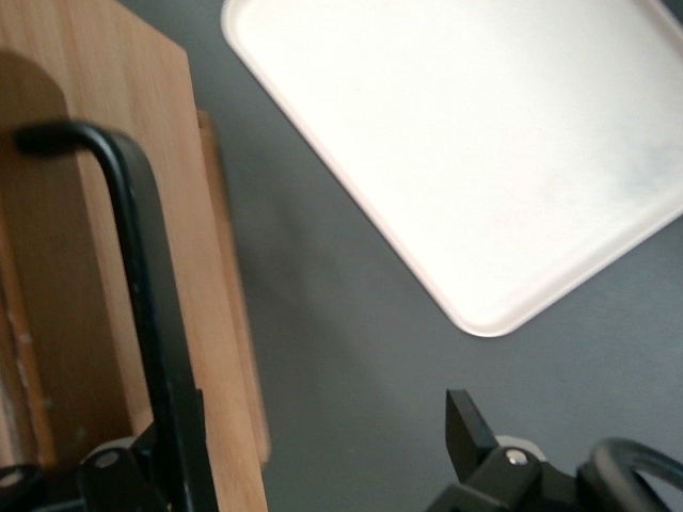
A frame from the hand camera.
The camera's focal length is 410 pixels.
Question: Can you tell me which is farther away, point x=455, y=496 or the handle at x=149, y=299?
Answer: The handle at x=149, y=299

